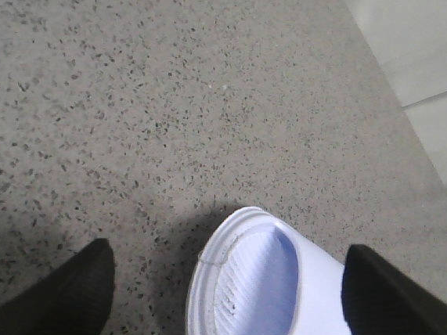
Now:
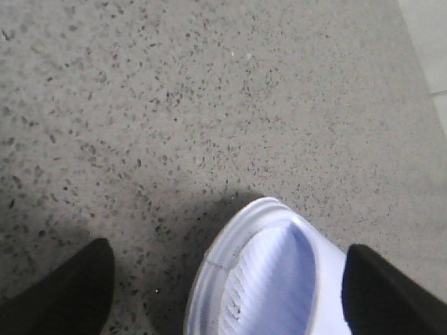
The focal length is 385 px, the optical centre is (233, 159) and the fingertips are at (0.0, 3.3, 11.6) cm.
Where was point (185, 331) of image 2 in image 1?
[187, 323]
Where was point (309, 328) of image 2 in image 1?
[295, 318]
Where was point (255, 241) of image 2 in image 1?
[243, 243]
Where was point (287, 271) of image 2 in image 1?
[275, 271]
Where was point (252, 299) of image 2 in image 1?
[246, 297]
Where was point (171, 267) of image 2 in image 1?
[171, 273]
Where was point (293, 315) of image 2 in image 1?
[282, 309]
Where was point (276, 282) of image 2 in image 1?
[266, 283]
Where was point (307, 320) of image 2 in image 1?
[293, 311]
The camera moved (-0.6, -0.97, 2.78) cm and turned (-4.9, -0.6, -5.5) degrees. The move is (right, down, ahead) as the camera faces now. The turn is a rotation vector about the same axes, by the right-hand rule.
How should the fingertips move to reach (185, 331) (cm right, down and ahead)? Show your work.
Match in image 1: (187, 323)
Lens distortion: small
Without the rotation = (187, 323) rotated by (4.9, 0.6, 5.5) degrees = (179, 280)
Shift in y = 280 - 331 = -51 px
Pixels from centre = 280 - 159 = 121 px
Depth = (focal length * move down - pixels from centre * move ahead) / shift = (385 * (-0.97) - 121 * 2.78) / (-51) = (-373.45 - 336.38) / (-51) = -709.83 / (-51) = 13.9 cm
Right of the camera = (x - centre x) * depth / focal length = (185 - 233) * 13.9 / 385 = -1.7 cm
Down from the camera = (y - centre y) * depth / focal length = (331 - 159) * 13.9 / 385 = 6.2 cm
Offset = (right, down, depth) - fingertips = (-1.7, 6.2, 13.9) - (0.0, 3.3, 11.6) = (-1.7, 2.9, 2.3) cm
Between the fingers? no
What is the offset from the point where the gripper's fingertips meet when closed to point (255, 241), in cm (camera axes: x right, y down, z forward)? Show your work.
Match in image 1: (243, 243)
Lens distortion: small
Without the rotation = (243, 243) rotated by (4.9, 0.6, 5.5) degrees = (240, 210)
Shift in y = 210 - 241 = -31 px
Pixels from centre = 210 - 159 = 51 px
Depth = (focal length * move down - pixels from centre * move ahead) / shift = (385 * (-0.97) - 51 * 2.78) / (-31) = (-373.45 - 141.78) / (-31) = -515.23 / (-31) = 16.6 cm
Right of the camera = (x - centre x) * depth / focal length = (255 - 233) * 16.6 / 385 = 0.9 cm
Down from the camera = (y - centre y) * depth / focal length = (241 - 159) * 16.6 / 385 = 3.5 cm
Offset = (right, down, depth) - fingertips = (0.9, 3.5, 16.6) - (0.0, 3.3, 11.6) = (0.9, 0.2, 5.0) cm
Between the fingers? no
